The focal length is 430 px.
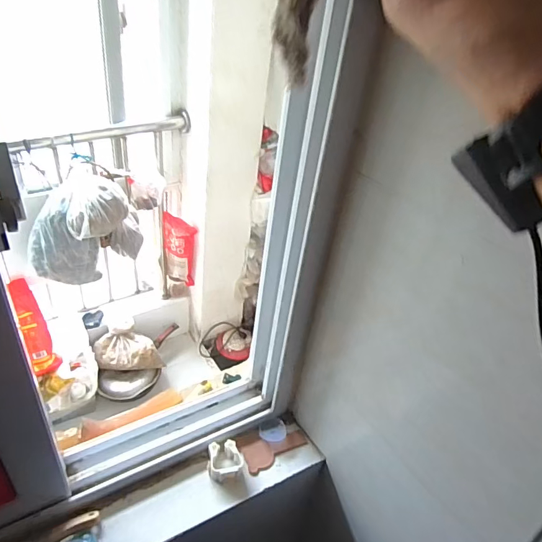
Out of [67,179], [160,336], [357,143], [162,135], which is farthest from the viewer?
[160,336]

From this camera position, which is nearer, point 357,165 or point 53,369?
point 357,165

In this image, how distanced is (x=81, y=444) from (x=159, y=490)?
0.141m

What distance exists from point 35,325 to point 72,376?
263mm

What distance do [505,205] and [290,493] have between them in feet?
4.206

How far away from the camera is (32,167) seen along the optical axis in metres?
1.398

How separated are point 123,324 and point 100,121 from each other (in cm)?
91.9

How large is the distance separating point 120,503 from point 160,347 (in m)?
1.574

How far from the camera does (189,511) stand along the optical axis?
621 millimetres

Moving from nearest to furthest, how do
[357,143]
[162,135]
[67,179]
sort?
[357,143], [67,179], [162,135]

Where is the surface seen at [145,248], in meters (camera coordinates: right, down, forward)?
(-0.592, -0.105, 1.943)

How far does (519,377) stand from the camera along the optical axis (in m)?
0.415

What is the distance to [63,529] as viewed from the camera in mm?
549

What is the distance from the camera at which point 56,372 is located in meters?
1.694

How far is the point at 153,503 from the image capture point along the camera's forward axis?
617mm

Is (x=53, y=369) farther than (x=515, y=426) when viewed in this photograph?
Yes

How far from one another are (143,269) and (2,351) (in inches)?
64.28

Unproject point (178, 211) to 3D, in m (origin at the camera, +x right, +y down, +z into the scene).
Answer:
(-0.440, -0.279, 1.966)

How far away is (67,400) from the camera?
1687 mm

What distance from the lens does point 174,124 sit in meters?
1.697

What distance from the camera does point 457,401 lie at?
483 millimetres

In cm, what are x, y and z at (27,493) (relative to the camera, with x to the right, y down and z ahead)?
(-31.5, 28.8, 51.3)

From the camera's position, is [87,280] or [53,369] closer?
[87,280]
